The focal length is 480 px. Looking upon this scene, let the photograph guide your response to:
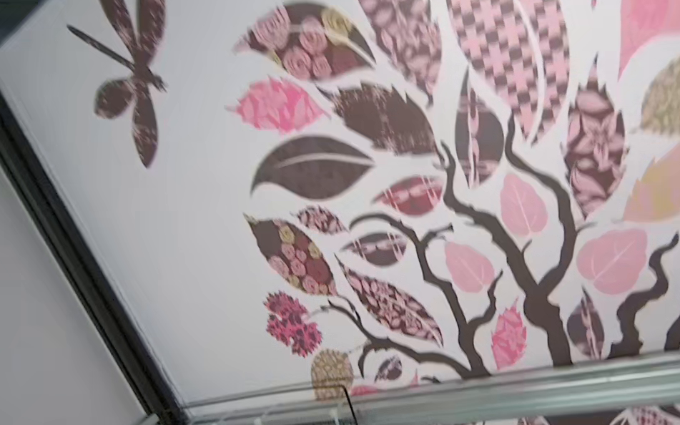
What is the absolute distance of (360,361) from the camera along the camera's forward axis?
0.584m

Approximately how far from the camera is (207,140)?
0.584 meters

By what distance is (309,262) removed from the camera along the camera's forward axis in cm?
56.8

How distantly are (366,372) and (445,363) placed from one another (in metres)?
0.109

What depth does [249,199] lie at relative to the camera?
0.582m

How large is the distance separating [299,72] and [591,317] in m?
0.350

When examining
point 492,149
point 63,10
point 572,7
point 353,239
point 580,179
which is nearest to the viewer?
point 572,7

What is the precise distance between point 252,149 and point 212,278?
0.193 metres

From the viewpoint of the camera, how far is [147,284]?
0.739 m

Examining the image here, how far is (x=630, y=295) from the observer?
1.230ft

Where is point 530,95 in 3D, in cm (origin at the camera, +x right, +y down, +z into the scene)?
(15.4, -9.0, 36.9)

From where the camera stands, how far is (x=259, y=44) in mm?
500

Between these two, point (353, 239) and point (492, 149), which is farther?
point (353, 239)

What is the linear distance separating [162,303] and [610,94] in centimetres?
63.0

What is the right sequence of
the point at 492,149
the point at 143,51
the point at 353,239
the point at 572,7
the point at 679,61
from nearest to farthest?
the point at 679,61, the point at 572,7, the point at 492,149, the point at 353,239, the point at 143,51

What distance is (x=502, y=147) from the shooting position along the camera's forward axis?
397mm

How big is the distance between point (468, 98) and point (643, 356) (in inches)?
10.49

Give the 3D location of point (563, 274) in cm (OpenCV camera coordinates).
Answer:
(20.2, 5.2, 40.4)

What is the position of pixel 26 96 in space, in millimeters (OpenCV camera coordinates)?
(-376, -135, 725)

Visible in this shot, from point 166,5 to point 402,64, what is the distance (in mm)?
263

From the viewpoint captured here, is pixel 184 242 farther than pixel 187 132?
Yes

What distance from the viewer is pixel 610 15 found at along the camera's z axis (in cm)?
31.8

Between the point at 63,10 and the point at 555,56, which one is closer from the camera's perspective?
the point at 555,56
